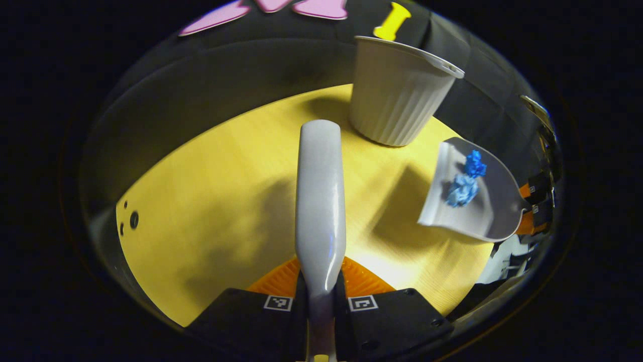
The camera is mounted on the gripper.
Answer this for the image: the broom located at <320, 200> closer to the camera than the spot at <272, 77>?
yes
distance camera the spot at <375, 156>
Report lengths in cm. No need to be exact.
30
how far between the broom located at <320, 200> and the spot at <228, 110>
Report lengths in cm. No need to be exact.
41
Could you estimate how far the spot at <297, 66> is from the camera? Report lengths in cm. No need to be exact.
32
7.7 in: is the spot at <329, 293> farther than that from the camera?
no
